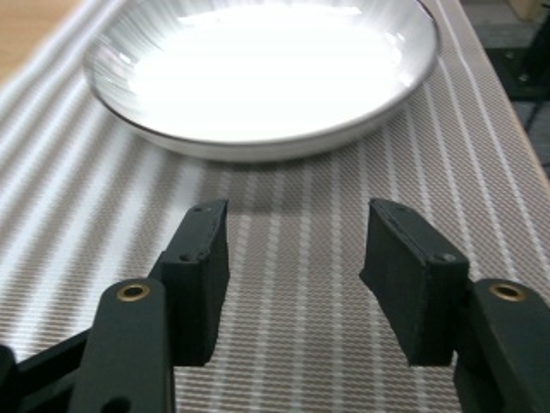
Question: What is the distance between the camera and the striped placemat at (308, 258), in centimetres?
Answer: I'd say 14.7 centimetres.

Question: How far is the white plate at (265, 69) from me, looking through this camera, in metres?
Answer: 0.227 metres or so.

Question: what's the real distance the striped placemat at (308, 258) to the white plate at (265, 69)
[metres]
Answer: Around 0.132 metres.

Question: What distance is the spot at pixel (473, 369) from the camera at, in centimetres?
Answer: Estimated at 6.9 centimetres.

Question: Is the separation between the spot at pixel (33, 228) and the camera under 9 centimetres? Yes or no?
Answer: no

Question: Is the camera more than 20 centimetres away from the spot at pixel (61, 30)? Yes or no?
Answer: yes

